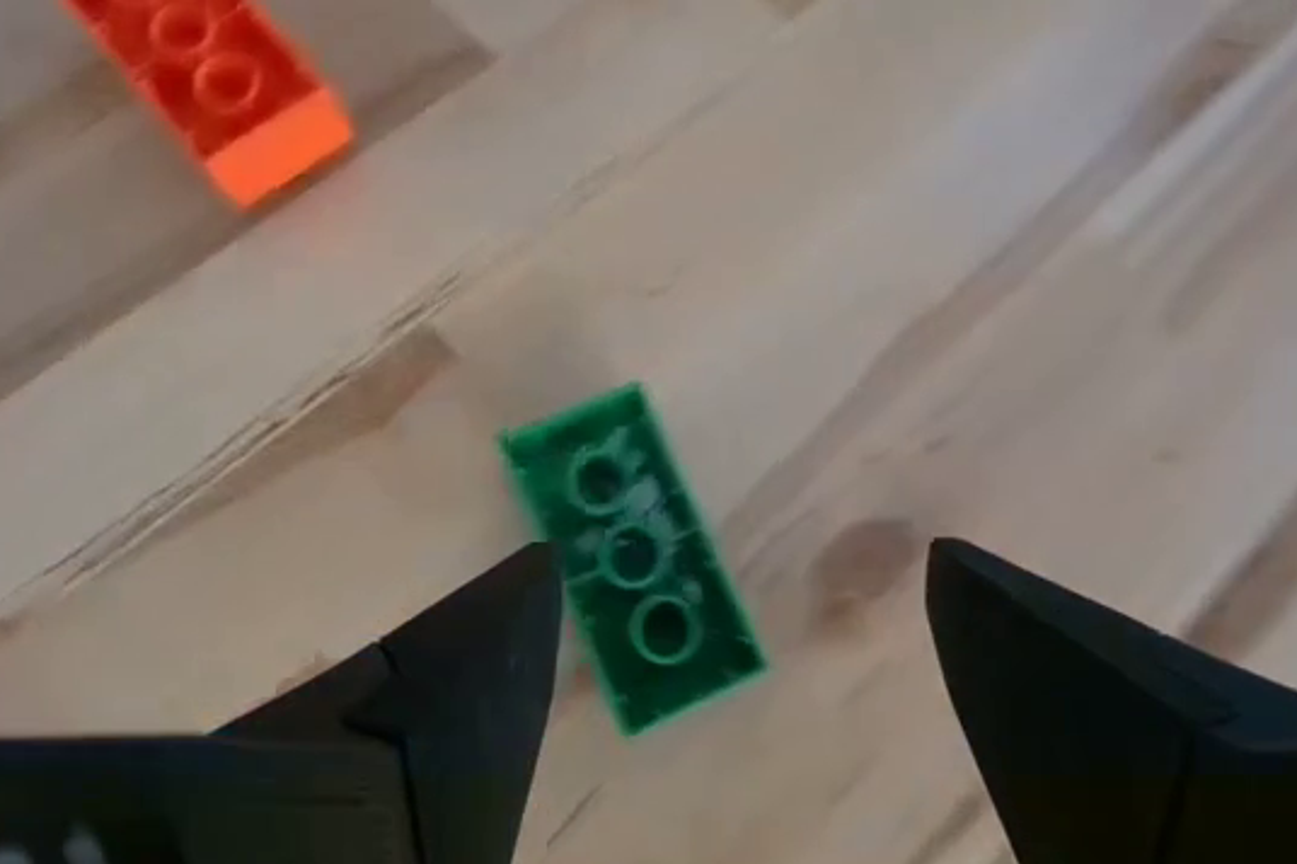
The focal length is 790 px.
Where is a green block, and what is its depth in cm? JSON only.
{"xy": [654, 606], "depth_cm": 15.3}
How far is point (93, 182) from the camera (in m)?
0.180
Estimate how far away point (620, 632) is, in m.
0.152
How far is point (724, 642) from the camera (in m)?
0.154
